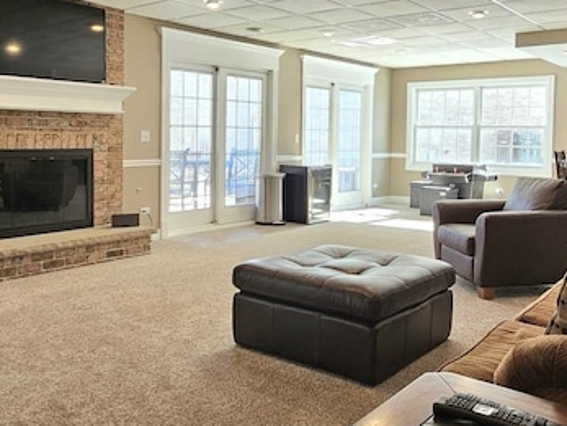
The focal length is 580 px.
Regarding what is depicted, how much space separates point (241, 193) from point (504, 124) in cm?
452

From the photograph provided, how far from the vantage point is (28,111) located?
538cm

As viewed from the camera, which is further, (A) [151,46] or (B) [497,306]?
(A) [151,46]

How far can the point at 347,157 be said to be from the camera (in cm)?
971

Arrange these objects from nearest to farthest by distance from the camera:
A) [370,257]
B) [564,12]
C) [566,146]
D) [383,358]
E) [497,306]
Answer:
[383,358] < [370,257] < [497,306] < [564,12] < [566,146]

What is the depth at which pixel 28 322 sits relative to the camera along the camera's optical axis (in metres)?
3.78

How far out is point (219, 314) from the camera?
3955mm

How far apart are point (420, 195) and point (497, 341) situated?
7.36 metres

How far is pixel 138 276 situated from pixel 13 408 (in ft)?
7.68

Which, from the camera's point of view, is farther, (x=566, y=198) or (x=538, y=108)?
(x=538, y=108)

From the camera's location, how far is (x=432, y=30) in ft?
21.7

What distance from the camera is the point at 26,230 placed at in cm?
541

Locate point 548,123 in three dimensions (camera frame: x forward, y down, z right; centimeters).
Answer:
(876, -139, 409)

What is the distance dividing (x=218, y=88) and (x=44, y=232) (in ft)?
9.16

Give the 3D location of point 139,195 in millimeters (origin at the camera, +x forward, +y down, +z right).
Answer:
(6516, -213, -1590)

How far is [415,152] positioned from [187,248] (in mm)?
5513

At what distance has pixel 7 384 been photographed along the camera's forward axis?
2.87m

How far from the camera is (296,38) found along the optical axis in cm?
742

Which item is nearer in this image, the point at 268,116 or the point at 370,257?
the point at 370,257

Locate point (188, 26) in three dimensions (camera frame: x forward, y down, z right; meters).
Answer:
(6.71, -2.20, -1.11)

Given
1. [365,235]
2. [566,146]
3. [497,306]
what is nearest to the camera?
[497,306]

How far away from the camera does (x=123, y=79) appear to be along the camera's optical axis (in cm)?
615

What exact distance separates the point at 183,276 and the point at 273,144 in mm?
3451
